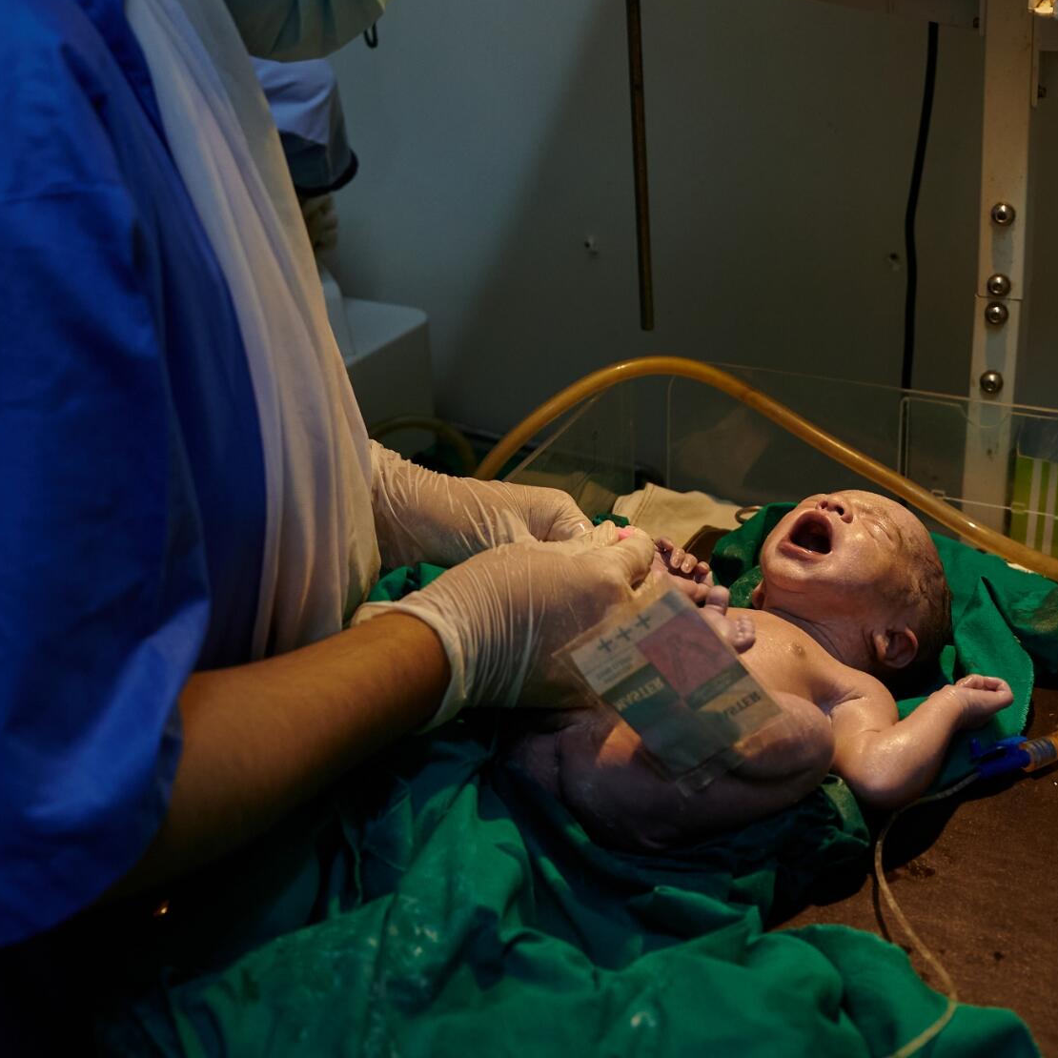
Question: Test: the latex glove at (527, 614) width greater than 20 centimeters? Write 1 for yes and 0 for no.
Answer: 0

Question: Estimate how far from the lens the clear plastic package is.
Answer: about 89.4 centimeters

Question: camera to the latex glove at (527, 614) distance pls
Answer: about 93.6 centimeters

